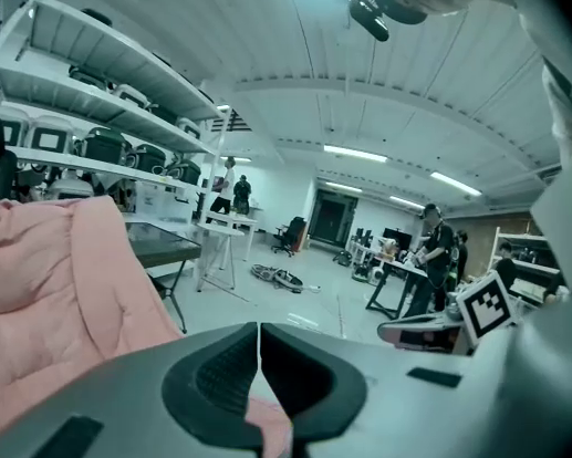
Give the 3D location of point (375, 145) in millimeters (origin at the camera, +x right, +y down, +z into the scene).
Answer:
(1966, -1798, 3334)

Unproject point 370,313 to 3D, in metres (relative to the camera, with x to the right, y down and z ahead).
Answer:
(1.202, 1.146, 2.102)

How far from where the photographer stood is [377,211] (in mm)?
5243

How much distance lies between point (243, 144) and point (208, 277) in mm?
4693

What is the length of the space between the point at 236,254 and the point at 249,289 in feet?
4.572

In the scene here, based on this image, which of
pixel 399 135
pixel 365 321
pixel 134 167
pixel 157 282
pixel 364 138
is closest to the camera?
pixel 157 282

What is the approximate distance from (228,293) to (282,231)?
3366 mm

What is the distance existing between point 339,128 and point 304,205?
246.3 centimetres

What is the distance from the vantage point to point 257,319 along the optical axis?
54.43 inches

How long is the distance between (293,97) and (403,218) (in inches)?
191.56

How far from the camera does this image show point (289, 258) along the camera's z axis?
416.2 centimetres

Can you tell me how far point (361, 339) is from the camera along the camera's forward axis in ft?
4.782

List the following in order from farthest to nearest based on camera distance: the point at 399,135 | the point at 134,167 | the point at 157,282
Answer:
the point at 399,135 > the point at 134,167 > the point at 157,282

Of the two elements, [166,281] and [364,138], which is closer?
[166,281]

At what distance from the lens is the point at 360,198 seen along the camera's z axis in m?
5.411

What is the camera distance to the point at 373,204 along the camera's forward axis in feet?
17.451

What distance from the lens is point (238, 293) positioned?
174.0cm

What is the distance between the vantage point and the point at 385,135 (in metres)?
2.872

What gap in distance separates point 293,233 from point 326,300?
105.57 inches

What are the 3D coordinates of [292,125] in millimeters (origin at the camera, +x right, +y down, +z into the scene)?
(201, -2283, 3445)

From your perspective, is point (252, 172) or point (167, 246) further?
point (252, 172)

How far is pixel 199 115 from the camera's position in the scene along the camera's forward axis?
5.139 feet

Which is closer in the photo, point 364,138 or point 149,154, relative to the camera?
point 149,154
